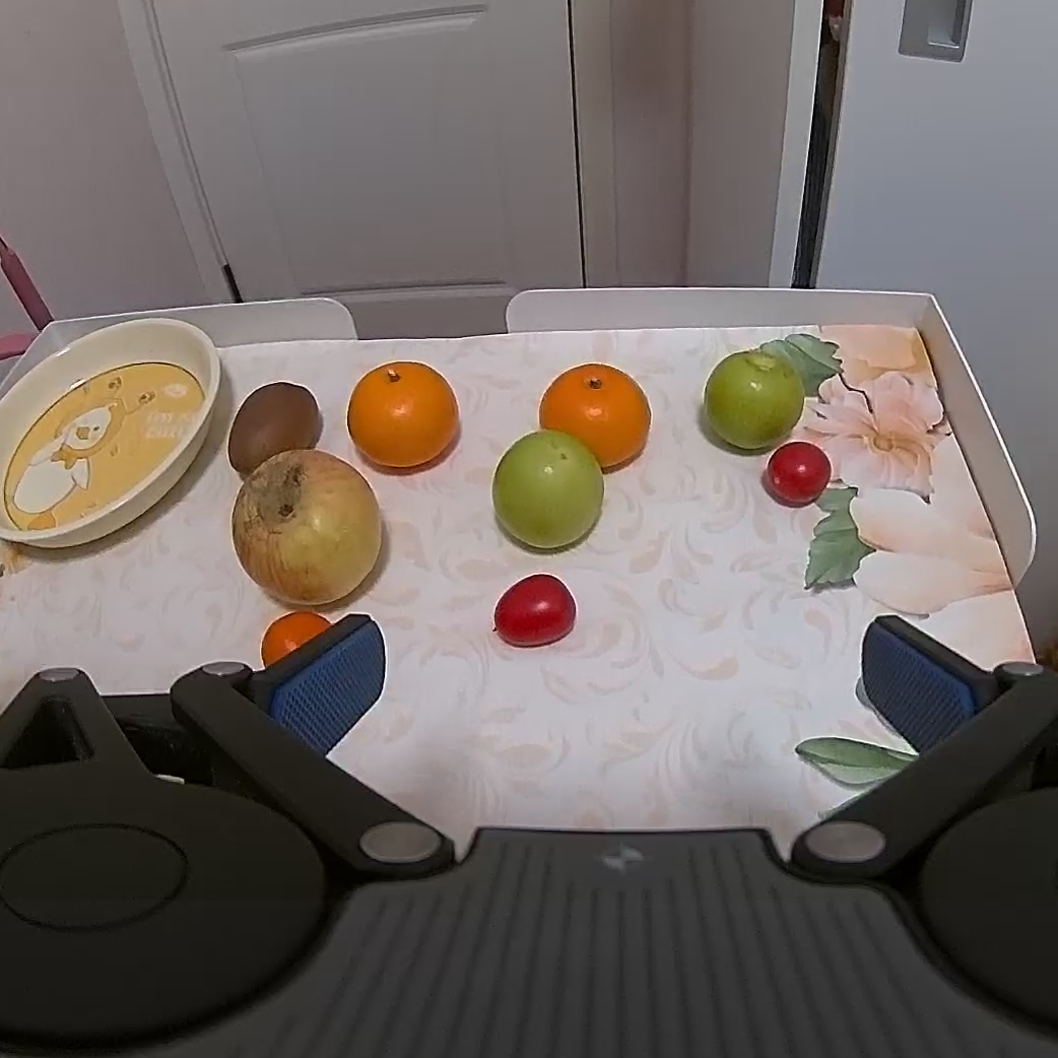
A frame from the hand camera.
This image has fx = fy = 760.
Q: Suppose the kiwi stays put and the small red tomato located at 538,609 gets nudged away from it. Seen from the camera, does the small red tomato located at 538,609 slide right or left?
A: right
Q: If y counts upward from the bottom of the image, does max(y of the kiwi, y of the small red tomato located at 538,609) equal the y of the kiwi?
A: yes
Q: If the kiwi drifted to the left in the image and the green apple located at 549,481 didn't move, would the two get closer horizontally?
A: no
